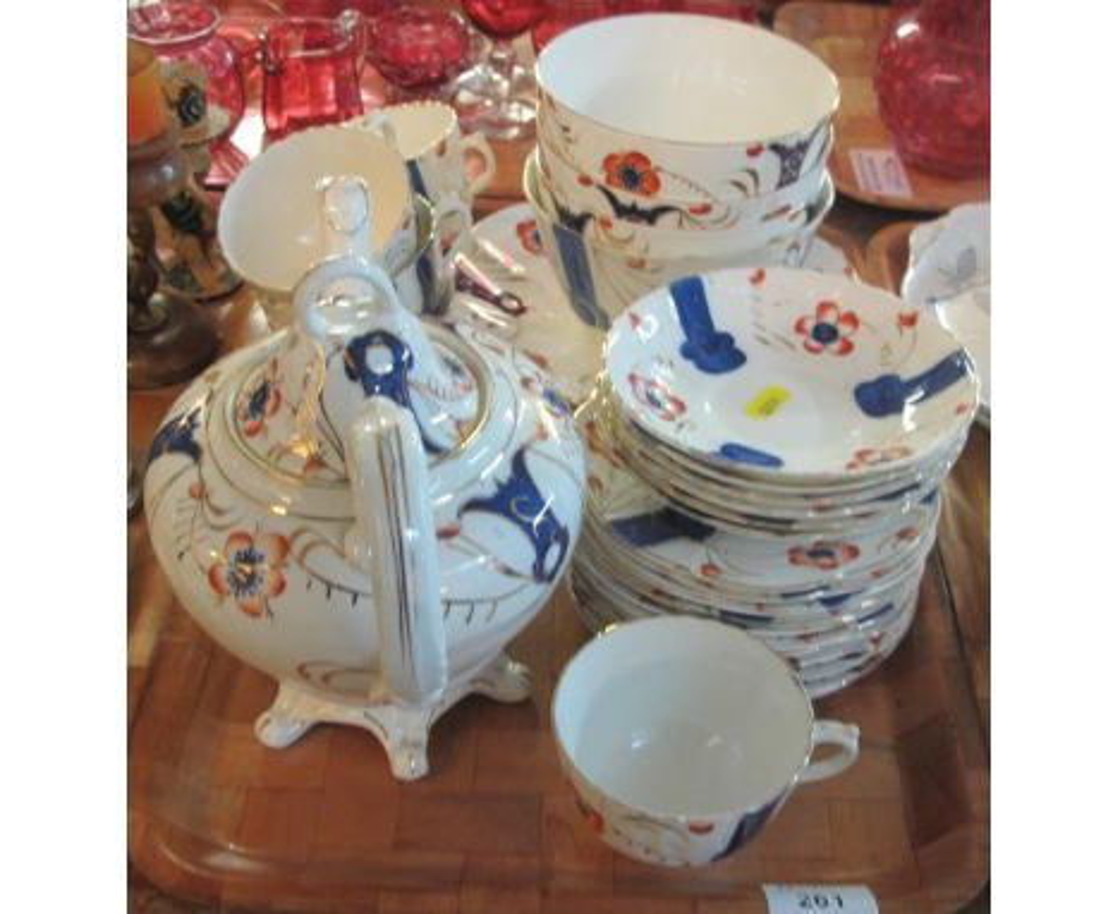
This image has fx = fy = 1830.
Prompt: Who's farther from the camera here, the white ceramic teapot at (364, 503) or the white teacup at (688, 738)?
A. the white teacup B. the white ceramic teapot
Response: A

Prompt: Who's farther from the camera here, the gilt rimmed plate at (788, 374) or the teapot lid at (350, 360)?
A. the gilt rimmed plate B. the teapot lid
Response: A

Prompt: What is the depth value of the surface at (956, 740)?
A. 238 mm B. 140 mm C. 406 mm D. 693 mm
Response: D

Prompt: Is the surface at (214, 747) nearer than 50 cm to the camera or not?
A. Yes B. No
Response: B

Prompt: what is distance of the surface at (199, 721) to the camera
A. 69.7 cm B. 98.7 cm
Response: A

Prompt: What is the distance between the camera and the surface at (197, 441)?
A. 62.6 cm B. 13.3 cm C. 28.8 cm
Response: A

